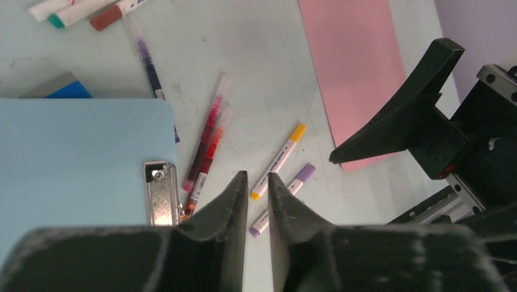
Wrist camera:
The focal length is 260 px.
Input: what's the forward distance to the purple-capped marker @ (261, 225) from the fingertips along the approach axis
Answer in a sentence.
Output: The purple-capped marker @ (261, 225) lies ahead of the gripper tips, along the gripper axis, by 4.4 cm.
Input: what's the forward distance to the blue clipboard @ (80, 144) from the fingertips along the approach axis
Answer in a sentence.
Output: The blue clipboard @ (80, 144) lies ahead of the gripper tips, along the gripper axis, by 6.3 cm.
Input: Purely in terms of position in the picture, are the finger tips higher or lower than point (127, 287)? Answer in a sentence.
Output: The finger tips are higher in the picture.
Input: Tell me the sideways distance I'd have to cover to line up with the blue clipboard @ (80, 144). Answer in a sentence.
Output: To line the gripper up with the blue clipboard @ (80, 144), it needs to move 15.3 cm to the left.
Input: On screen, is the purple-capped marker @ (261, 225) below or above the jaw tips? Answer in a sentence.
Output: The purple-capped marker @ (261, 225) appears below the jaw tips in the photo.
